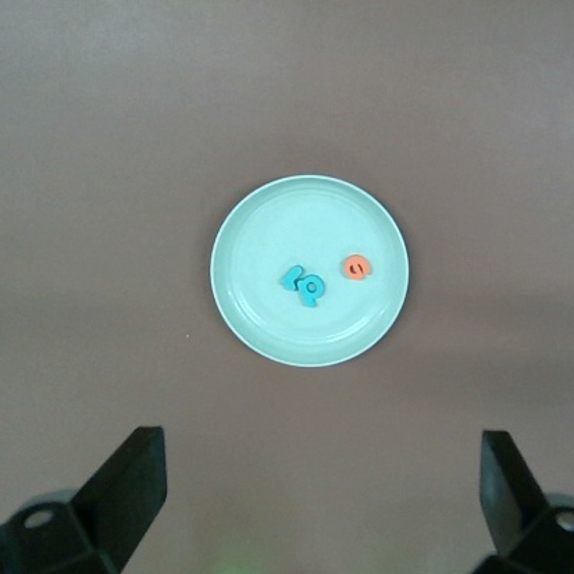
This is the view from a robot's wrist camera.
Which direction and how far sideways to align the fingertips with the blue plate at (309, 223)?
Best guess: 4.1 centimeters to the left.
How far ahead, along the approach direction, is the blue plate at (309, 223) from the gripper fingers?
The blue plate at (309, 223): 39.2 centimeters.
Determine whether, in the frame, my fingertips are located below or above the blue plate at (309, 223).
In the frame, the fingertips are below the blue plate at (309, 223).
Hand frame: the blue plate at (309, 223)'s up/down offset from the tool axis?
3.9 centimeters up relative to the gripper axis.
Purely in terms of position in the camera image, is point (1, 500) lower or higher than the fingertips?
Point (1, 500) is lower in the camera image.
